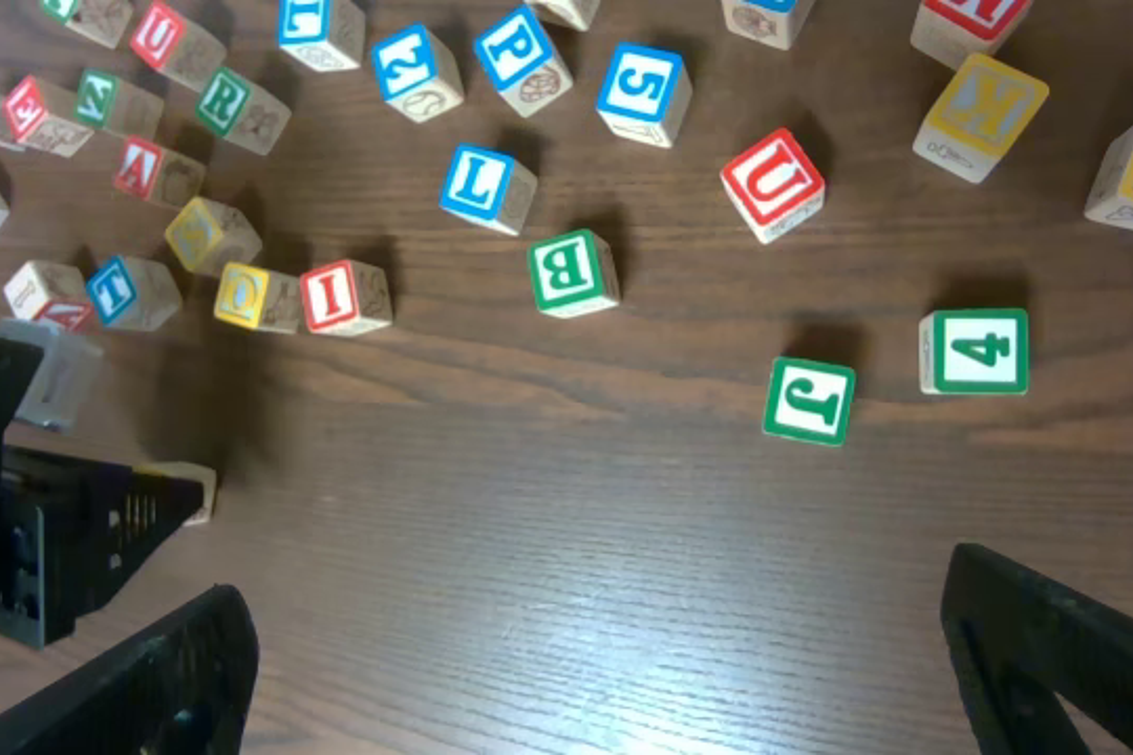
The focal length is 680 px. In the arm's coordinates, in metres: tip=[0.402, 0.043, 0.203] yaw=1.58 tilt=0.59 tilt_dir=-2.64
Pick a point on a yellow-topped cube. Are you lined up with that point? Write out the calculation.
Yellow-topped cube: at (993, 97)
Spot straight below the gripper: (724, 494)
Error right in the image ≈ 0.101 m
Error up in the image ≈ 0.146 m
Image right, in the arm's axes = (cos(yaw), sin(yaw)) = (cos(1.58), sin(1.58)) = (-0.009, 1.000)
Image up, in the arm's axes = (-sin(yaw), cos(yaw)) = (-1.000, -0.009)
Move = error right × image right + error up × image up = 0.101 × (-0.009, 1.000) + 0.146 × (-1.000, -0.009) = (-0.147, 0.100) m
Target = tip + move = (0.402, 0.043) + (-0.147, 0.100) = (0.255, 0.143) m
Distance to move = √((-0.147)² + 0.100²) = 0.178 m
Lined up (within 0.02 m)? 0.178 ≥ 0.02, so no
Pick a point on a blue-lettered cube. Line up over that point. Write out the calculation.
Blue-lettered cube: at (489, 187)
Spot straight below the gripper: (724, 494)
Error right in the image ≈ -0.097 m
Error up in the image ≈ 0.135 m
Image right, in the arm's axes = (cos(yaw), sin(yaw)) = (cos(1.58), sin(1.58)) = (-0.009, 1.000)
Image up, in the arm's axes = (-sin(yaw), cos(yaw)) = (-1.000, -0.009)
Move = error right × image right + error up × image up = -0.097 × (-0.009, 1.000) + 0.135 × (-1.000, -0.009) = (-0.134, -0.098) m
Target = tip + move = (0.402, 0.043) + (-0.134, -0.098) = (0.268, -0.055) m
Distance to move = √((-0.134)² + (-0.098)²) = 0.166 m
Lined up to begin with (within 0.02 m)? 0.166 ≥ 0.02, so no
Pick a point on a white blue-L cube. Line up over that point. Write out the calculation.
White blue-L cube: at (519, 53)
Spot straight below the gripper: (724, 494)
Error right in the image ≈ -0.082 m
Error up in the image ≈ 0.194 m
Image right, in the arm's axes = (cos(yaw), sin(yaw)) = (cos(1.58), sin(1.58)) = (-0.009, 1.000)
Image up, in the arm's axes = (-sin(yaw), cos(yaw)) = (-1.000, -0.009)
Move = error right × image right + error up × image up = -0.082 × (-0.009, 1.000) + 0.194 × (-1.000, -0.009) = (-0.193, -0.084) m
Target = tip + move = (0.402, 0.043) + (-0.193, -0.084) = (0.209, -0.041) m
Distance to move = √((-0.193)² + (-0.084)²) = 0.210 m
Lined up to begin with (within 0.02 m)? 0.210 ≥ 0.02, so no
